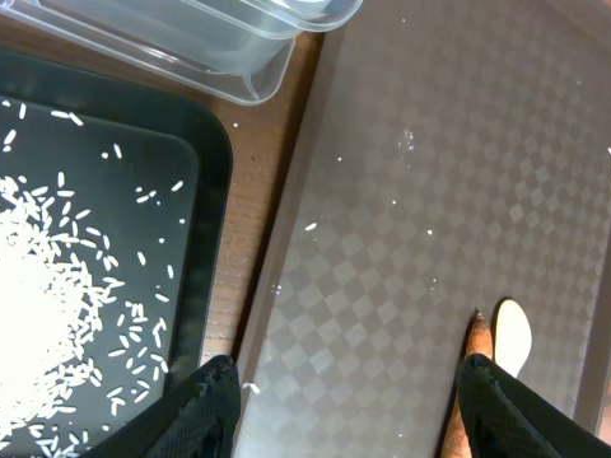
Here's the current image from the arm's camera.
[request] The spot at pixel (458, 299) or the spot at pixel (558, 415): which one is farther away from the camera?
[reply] I'd go with the spot at pixel (458, 299).
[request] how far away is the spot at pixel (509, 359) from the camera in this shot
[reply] Maybe 28.3 cm.
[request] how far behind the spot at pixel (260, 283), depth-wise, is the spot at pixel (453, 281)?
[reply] Roughly 4.3 cm.
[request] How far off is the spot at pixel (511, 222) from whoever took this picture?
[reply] Around 28.8 cm.
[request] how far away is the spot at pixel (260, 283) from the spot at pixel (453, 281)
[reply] Straight line: 13.2 cm.
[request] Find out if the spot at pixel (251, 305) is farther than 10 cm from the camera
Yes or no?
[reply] Yes
